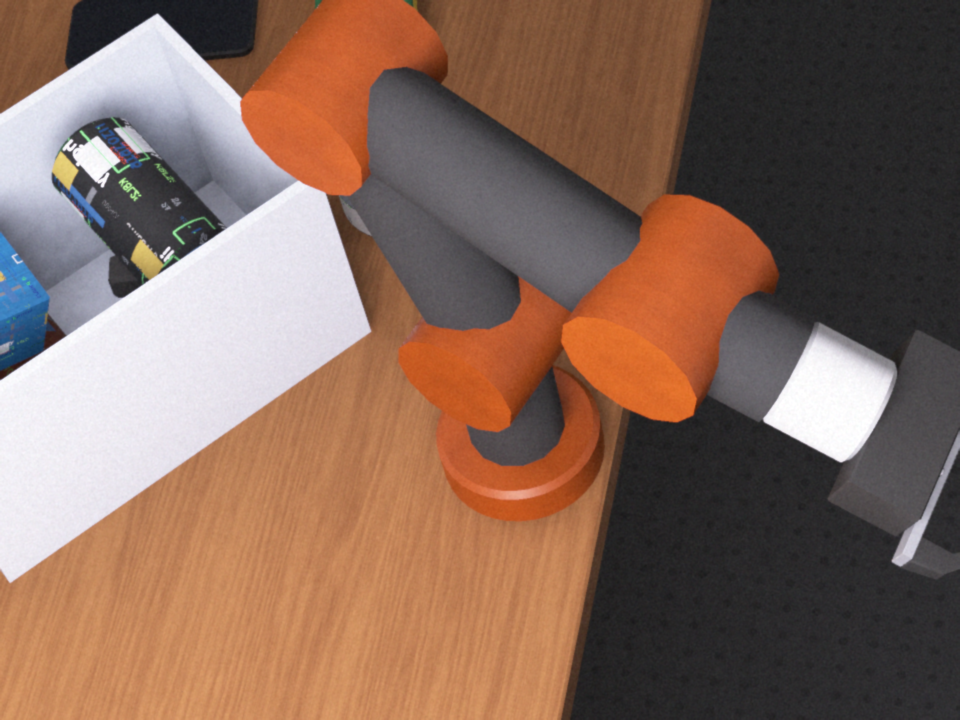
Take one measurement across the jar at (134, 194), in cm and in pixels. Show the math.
Real span ≈ 6.5 cm
Endpoints: (94, 231), (167, 165)
Span in pixels = √((167 - 94)² + (231 - 165)²) = 98 px
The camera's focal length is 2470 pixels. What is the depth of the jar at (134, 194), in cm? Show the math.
Distance = focal length · real span / span in pixels = 2470 · 6.5 / 98 = 163.8 cm
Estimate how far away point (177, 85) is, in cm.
173.2
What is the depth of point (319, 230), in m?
1.617
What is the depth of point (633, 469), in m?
2.374
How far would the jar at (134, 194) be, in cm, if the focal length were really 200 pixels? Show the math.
Distance = focal length · real span / span in pixels = 200 · 6.5 / 98 = 13.3 cm
